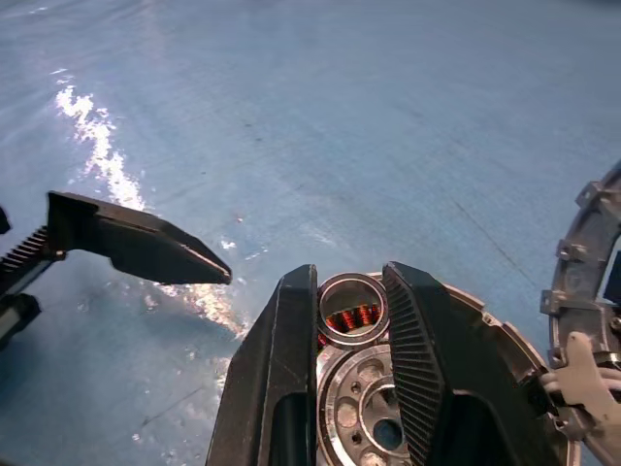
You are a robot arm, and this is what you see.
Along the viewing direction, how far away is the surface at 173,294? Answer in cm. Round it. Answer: 19 centimeters
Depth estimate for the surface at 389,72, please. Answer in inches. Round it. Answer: 13 inches
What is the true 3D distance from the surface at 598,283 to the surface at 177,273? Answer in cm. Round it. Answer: 14 centimeters
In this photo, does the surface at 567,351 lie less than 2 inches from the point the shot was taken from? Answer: no
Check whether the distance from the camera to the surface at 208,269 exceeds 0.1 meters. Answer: yes
